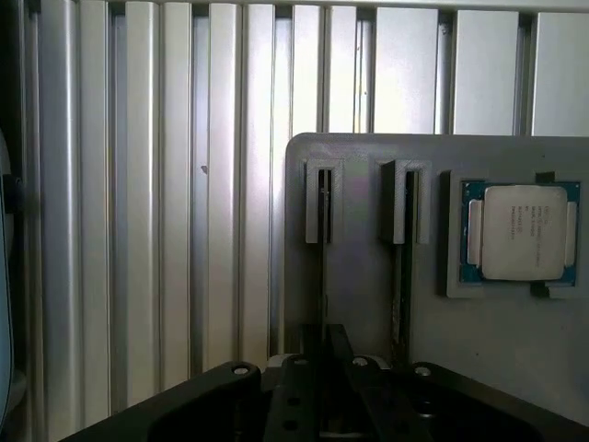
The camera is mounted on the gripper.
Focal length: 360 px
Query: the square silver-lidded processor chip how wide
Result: 38 mm.
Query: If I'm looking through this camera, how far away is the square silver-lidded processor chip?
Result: 158 mm.
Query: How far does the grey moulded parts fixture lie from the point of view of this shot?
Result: 172 mm.
